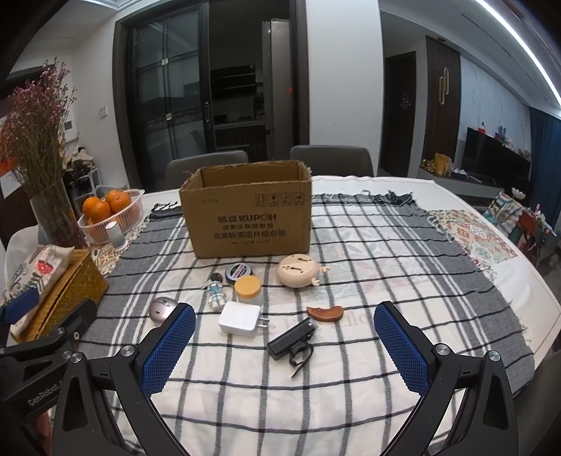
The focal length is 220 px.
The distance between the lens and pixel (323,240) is 0.5 metres.
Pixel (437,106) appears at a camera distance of 1.8 metres.
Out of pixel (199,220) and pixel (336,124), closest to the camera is pixel (199,220).
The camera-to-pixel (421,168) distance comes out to 2.3 metres.
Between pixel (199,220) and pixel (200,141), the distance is 1.5 metres.
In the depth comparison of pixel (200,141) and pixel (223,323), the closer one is pixel (223,323).
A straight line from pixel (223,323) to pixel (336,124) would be 1.6 metres long.
